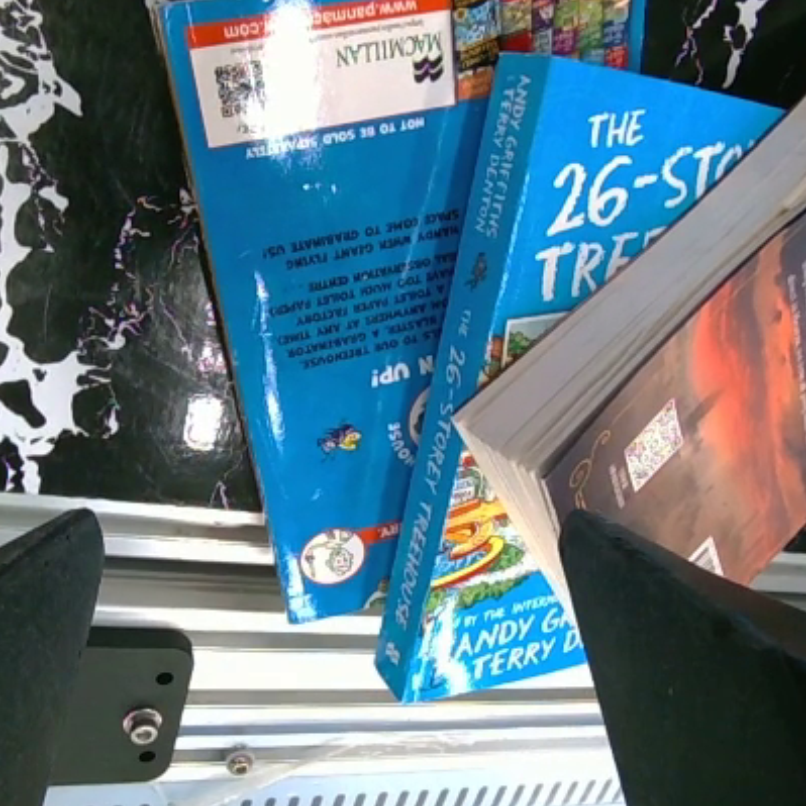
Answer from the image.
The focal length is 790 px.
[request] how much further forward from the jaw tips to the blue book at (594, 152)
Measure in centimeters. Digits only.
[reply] 9.9
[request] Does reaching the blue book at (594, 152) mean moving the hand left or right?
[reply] right
